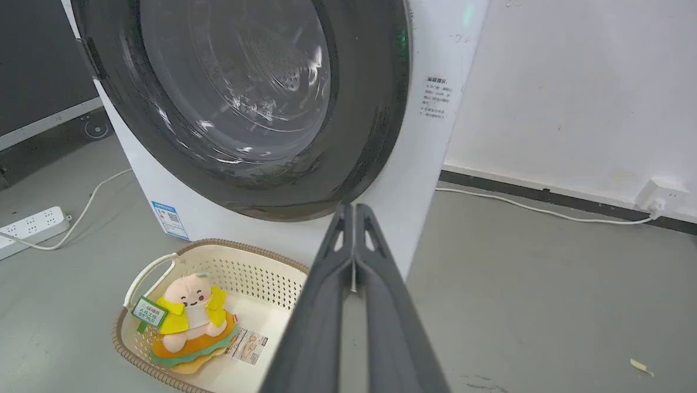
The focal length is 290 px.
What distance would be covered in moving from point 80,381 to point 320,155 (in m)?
0.608

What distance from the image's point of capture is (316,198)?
1.416ft

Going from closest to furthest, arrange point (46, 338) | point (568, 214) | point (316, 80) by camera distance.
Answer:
point (316, 80) < point (46, 338) < point (568, 214)

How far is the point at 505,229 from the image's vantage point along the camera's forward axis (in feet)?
2.800

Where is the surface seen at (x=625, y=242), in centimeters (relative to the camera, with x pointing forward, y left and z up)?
(82.3, -81.2, -13.4)

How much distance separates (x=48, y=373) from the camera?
0.499 metres

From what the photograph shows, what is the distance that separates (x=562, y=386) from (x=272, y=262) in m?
0.602

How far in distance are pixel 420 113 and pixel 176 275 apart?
0.519 meters

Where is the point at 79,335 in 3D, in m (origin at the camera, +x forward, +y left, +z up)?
(0.556, 0.545, -0.283)

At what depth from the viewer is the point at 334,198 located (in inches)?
16.50

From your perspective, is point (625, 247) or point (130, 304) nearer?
point (130, 304)

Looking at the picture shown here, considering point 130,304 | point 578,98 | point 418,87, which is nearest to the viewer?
point 418,87

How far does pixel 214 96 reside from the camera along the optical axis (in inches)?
19.26

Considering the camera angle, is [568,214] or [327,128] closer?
[327,128]

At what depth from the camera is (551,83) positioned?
2.436ft

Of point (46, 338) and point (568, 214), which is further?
point (568, 214)

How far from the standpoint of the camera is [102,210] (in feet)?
2.751

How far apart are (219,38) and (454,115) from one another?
0.357m

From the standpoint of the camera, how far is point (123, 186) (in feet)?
3.052

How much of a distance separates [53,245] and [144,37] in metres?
0.678

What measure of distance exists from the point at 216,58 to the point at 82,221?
0.724 metres

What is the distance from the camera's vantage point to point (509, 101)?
80.0 centimetres

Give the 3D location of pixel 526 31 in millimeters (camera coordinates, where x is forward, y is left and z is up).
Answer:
(697, -436, 405)
